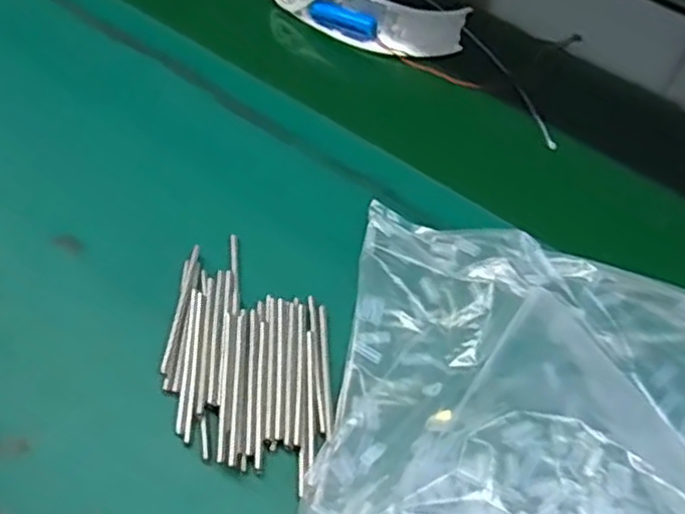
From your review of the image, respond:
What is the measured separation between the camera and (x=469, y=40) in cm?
72.3

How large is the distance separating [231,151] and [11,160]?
17.5cm

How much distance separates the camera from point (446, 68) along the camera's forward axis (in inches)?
28.83

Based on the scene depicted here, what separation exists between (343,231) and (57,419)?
0.908 feet

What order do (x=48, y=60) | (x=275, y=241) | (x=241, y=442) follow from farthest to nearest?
(x=48, y=60) > (x=275, y=241) > (x=241, y=442)

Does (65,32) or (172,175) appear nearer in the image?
(172,175)

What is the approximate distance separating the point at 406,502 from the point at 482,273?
0.17 m

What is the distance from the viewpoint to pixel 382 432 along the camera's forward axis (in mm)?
450

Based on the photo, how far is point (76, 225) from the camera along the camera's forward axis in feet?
1.83

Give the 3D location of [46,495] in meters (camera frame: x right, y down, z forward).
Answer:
(-0.172, 0.139, 0.417)

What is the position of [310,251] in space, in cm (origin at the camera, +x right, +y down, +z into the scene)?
(-2.6, -0.4, 61.3)

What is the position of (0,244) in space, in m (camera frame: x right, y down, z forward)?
(-0.250, -0.008, 0.538)

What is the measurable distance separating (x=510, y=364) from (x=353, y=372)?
0.357 feet

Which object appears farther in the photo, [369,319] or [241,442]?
[369,319]

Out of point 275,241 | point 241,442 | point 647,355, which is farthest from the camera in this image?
point 275,241

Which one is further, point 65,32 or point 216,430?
point 65,32

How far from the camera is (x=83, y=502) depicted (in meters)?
0.42

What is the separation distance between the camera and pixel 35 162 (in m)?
0.59

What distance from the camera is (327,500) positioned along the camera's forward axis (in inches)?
16.47

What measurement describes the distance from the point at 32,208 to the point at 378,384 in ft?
0.98

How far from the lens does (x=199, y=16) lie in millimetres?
1993

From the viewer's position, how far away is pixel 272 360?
47.8cm

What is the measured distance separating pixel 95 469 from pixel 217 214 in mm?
246
